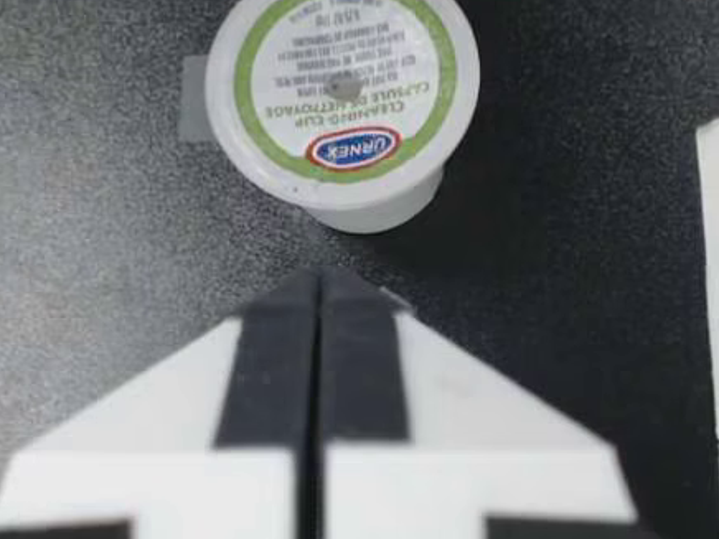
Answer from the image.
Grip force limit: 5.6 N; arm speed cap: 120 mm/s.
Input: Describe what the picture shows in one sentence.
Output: A black and white gripper points toward a white Urnex cleaning cup with a green-ringed lid, which sits on a dark speckled surface.
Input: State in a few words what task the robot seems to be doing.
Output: Reaching to pick up a cleaning cup
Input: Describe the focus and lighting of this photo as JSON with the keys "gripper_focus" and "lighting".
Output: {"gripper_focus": "blurry", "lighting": "uneven, with the surface brighter on the left and darker on the right"}
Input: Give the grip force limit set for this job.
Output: 5.6 N
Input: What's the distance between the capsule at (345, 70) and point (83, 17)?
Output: 8.3 cm
